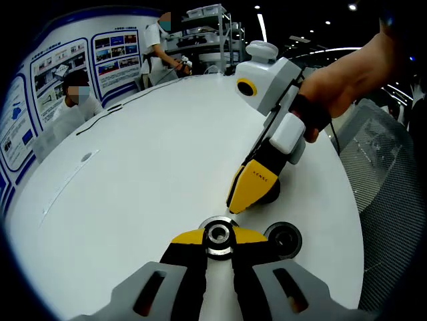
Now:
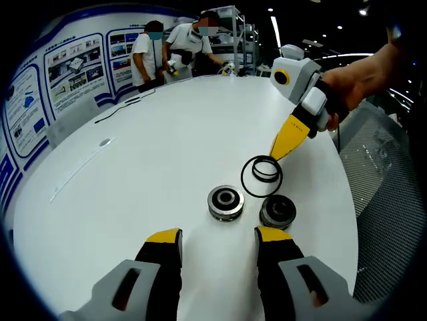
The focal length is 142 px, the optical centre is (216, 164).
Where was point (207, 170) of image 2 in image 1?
[195, 192]
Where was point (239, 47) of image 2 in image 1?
[225, 46]
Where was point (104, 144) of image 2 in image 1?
[86, 158]
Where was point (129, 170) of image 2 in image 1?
[109, 194]
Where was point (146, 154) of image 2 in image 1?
[126, 173]
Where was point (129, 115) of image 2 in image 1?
[112, 124]
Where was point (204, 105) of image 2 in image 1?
[189, 110]
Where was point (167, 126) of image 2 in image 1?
[149, 137]
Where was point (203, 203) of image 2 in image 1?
hidden
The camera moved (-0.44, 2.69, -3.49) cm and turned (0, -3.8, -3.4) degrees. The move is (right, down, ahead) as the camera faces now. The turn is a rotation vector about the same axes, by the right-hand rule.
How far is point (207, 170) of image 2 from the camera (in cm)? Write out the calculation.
Same point in image 1: (195, 192)
Lens distortion: small
With the camera's turn undone = (195, 192) rotated by (0, 3.8, 3.4) degrees = (203, 191)
Shift in y = 191 − 170 = 21 px
Pixels from centre = 191 − 164 = 27 px
Depth = (focal length × move down − pixels from centre × move ahead) / shift = (142 × 2.69 − 27 × (-3.49)) / 21 = (381.98 − (-94.23)) / 21 = 476.21 / 21 = 22.7 cm
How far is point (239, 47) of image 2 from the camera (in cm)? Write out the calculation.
Same point in image 1: (225, 46)
Lens distortion: too large to triangulate
Estimated depth ≈ 202.3 cm
